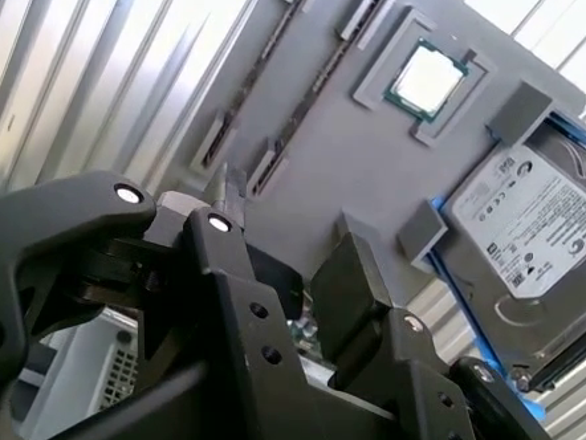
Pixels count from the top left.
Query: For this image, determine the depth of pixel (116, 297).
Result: The camera is 10.0 cm from pixel (116, 297).
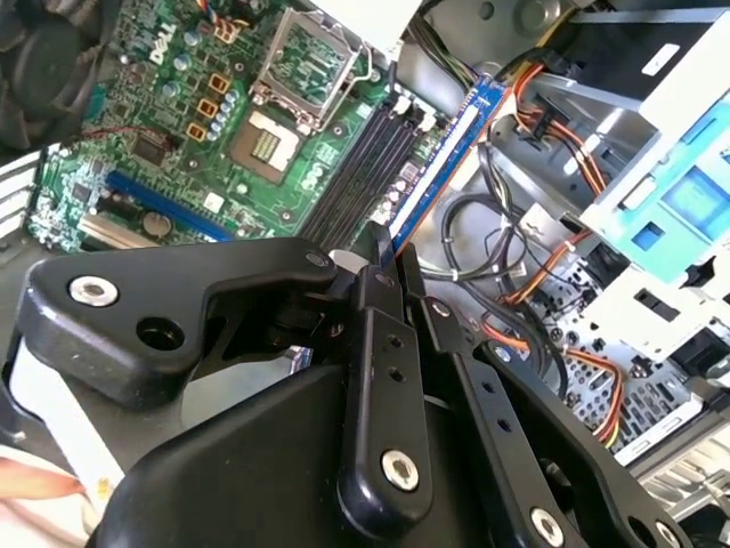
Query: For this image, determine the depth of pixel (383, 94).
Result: The camera is 30.0 cm from pixel (383, 94).
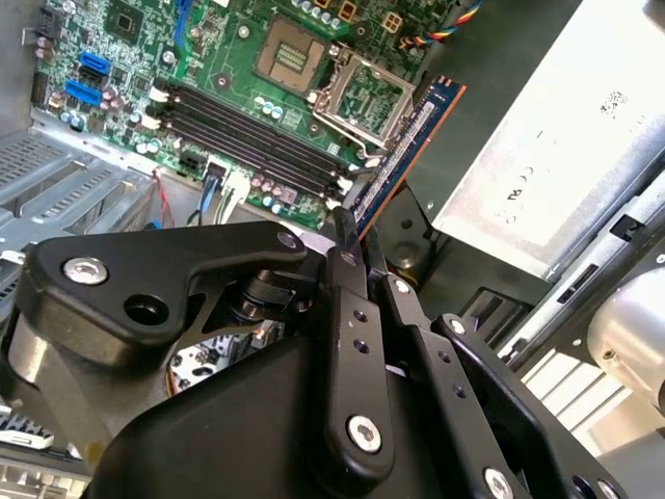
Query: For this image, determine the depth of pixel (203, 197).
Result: The camera is 31.3 cm from pixel (203, 197).
